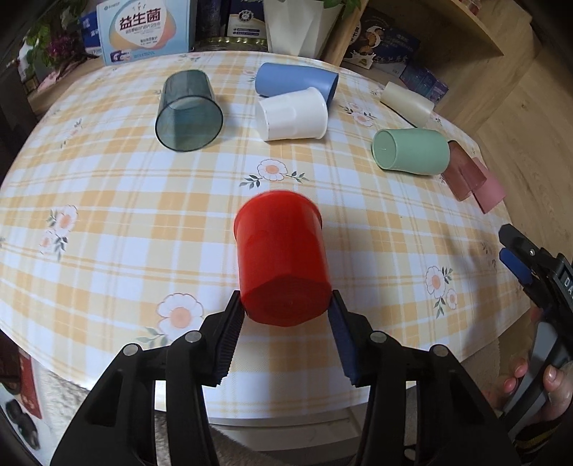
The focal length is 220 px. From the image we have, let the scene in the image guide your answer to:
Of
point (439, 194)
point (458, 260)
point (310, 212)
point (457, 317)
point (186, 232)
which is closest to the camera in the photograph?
point (310, 212)

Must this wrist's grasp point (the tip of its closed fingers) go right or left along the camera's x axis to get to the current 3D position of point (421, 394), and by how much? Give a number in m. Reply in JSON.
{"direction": "right", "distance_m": 0.049}

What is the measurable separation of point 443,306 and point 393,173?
0.613 ft

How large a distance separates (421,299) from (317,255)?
0.545 feet

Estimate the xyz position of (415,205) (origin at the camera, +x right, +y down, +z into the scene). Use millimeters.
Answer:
(173, -43, 254)

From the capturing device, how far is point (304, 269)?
105 mm

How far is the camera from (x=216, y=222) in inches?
7.30

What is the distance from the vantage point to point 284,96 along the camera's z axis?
0.202 m

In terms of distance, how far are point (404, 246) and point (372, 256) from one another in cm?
5.1

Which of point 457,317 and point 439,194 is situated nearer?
point 457,317

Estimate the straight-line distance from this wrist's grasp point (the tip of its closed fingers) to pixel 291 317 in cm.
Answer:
2.4

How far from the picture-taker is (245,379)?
0.140 meters

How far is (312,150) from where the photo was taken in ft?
0.811

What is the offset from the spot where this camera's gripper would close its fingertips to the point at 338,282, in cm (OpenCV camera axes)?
(4.8, 0.4, 5.8)

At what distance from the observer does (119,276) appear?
0.146 m

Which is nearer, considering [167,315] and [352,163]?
[167,315]

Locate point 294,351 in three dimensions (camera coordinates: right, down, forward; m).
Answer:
(0.008, 0.088, 0.157)

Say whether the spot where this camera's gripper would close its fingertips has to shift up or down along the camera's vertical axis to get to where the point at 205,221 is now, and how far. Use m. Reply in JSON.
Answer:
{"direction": "up", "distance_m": 0.049}

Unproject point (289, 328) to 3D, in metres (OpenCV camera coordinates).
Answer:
(0.003, 0.071, 0.164)

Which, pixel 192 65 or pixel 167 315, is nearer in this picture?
pixel 167 315

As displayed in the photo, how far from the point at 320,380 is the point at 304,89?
1.026 ft

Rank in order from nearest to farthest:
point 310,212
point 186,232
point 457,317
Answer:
point 310,212
point 186,232
point 457,317

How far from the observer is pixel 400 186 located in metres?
0.261

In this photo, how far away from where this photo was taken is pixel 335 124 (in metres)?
0.284

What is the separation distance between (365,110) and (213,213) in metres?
0.327

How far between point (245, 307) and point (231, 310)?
0.011m

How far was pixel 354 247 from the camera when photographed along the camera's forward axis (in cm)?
20.6
